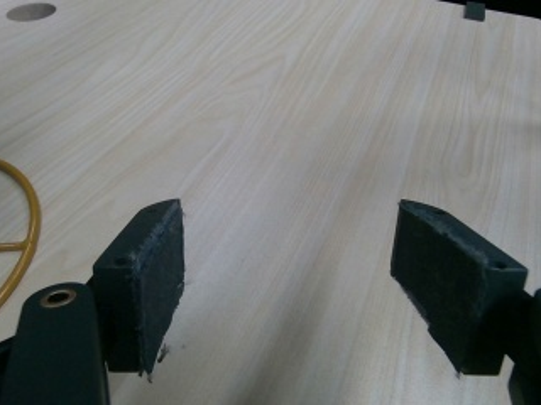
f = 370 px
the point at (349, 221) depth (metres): 0.21
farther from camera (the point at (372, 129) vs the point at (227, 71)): point at (227, 71)
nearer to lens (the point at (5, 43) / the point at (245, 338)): point at (245, 338)
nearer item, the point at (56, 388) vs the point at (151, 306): point at (56, 388)
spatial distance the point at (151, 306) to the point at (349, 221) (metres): 0.16
